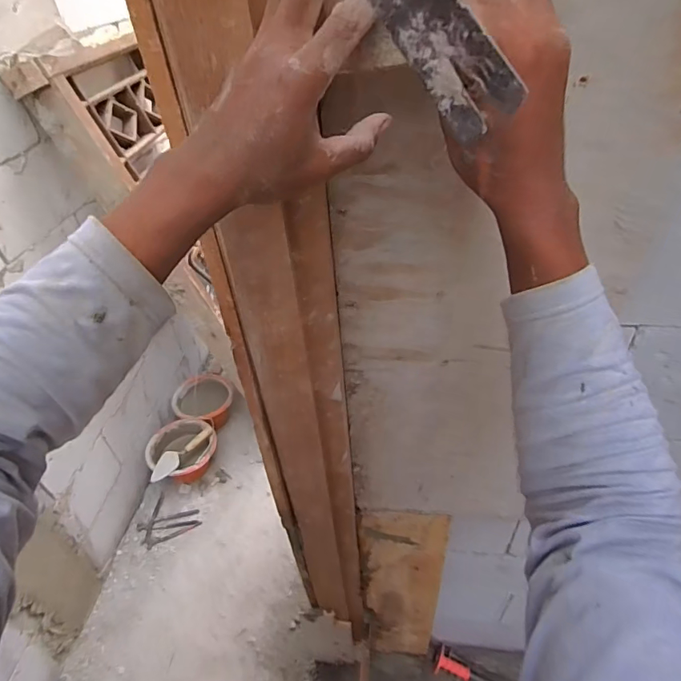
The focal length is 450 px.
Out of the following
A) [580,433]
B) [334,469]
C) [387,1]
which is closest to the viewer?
[387,1]

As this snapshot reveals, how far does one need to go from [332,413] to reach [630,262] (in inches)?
15.15

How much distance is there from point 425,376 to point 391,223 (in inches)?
8.80

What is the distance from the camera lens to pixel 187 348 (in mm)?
2134

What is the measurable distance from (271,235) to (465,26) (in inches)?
11.97

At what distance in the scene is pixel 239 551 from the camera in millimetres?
1557

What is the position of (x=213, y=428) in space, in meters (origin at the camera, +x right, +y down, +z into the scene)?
(-0.517, 0.357, 1.833)

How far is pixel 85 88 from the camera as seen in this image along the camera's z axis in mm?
1262

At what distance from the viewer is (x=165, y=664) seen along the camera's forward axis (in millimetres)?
1348

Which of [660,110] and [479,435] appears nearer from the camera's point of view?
[660,110]

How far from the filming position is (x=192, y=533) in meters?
1.629

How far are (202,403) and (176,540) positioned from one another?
54.2 cm

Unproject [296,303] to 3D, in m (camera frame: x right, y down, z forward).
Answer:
(-0.047, -0.040, 0.483)

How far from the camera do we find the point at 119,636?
1388mm

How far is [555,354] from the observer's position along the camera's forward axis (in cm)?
30.0

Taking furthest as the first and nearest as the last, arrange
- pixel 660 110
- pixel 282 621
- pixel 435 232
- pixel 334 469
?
pixel 282 621 → pixel 334 469 → pixel 435 232 → pixel 660 110

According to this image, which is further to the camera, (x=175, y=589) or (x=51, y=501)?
(x=175, y=589)

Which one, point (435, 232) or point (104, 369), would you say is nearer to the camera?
point (104, 369)

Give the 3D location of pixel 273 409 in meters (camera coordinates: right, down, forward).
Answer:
(-0.091, 0.093, 0.612)

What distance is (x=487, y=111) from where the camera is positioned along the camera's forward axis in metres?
0.258

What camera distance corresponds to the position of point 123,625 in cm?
141.0

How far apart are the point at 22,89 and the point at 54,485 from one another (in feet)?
3.361

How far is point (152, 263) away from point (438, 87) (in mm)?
208
